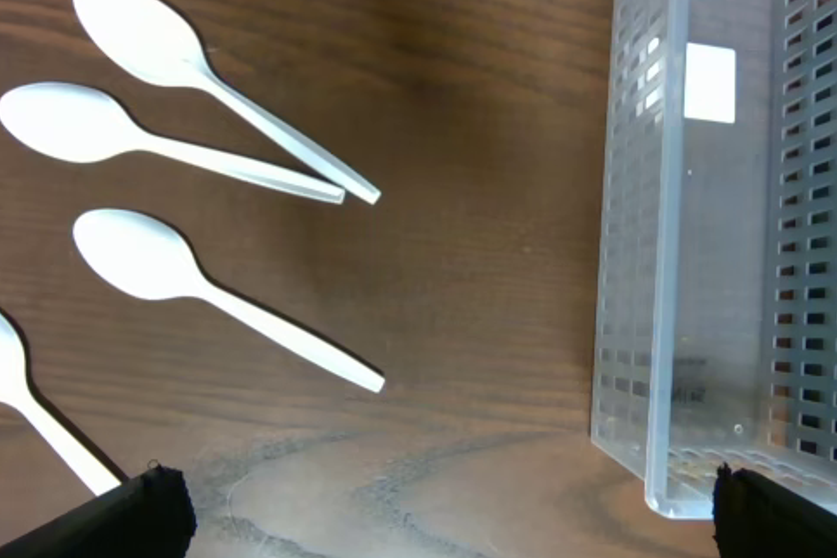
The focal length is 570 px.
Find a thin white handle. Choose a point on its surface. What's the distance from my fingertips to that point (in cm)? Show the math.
Where the fingertips would meet: at (441, 500), depth ≈ 9.5 cm
Thin white handle: at (281, 331), depth ≈ 28.3 cm
Forward = object depth - fingertip depth = 28.3 - 9.5 = 18.8 cm
Right of the fingertips ≈ -8.2 cm
Down from the fingertips ≈ -1.8 cm
Straight-line distance = √(forward² + right² + down²) = √(18.8² + (-8.2)² + (-1.8)²) = 20.6 cm
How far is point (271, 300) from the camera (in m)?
0.284
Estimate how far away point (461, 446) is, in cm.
29.6
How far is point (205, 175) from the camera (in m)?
0.281
